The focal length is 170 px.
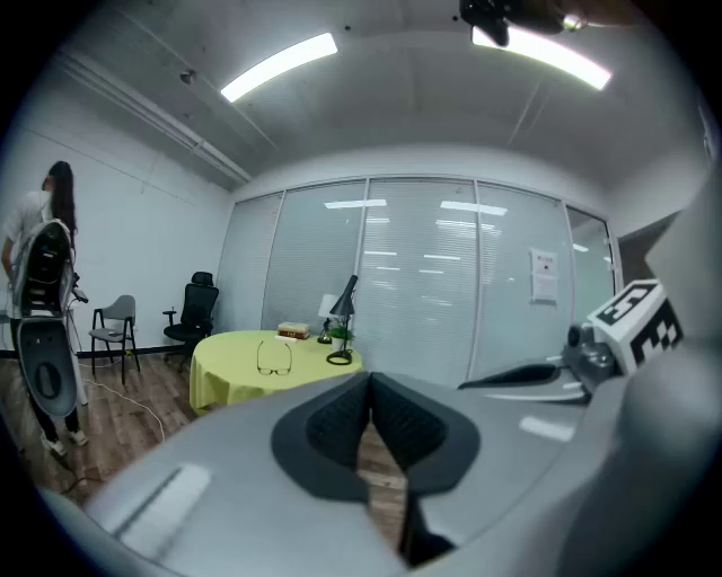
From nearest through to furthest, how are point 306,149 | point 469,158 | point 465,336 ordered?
point 465,336 → point 469,158 → point 306,149

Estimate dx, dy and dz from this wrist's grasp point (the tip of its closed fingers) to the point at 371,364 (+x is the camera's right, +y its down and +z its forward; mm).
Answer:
(53, 646, 1334)

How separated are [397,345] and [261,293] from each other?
1.632m

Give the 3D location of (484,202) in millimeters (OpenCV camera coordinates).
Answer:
(1155, -820, 1348)

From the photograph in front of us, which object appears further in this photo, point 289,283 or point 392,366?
point 289,283

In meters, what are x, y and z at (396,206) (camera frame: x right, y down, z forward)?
(0.308, -0.783, 1.556)

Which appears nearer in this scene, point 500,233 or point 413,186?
point 500,233

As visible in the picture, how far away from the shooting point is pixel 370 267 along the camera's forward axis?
155.0 centimetres

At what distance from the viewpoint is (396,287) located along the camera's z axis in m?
1.470

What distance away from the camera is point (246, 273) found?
1953 mm

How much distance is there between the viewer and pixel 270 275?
1836 mm

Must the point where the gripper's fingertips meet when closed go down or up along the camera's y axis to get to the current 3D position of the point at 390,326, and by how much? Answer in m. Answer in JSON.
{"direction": "down", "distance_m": 0.291}

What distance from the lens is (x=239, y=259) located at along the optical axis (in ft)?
6.643

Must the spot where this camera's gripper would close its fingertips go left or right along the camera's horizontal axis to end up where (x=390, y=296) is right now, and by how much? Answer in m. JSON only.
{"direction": "right", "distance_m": 0.219}

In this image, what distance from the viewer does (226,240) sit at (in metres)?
2.175

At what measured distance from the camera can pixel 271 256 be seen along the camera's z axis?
6.123ft

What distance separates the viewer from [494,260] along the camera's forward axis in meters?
1.280

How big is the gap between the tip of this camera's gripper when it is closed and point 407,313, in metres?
1.371

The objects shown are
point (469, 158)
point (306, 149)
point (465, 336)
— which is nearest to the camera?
point (465, 336)

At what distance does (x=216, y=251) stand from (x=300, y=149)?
2.015m

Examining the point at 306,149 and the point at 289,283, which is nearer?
the point at 289,283

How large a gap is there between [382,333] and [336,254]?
2.867 ft

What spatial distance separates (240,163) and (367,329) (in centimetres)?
339.4

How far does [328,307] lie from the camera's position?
1.281 metres

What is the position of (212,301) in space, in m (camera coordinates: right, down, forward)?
(-2.098, 0.204, 1.881)

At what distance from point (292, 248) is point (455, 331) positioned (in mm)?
1828

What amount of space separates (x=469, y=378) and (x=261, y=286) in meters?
2.362
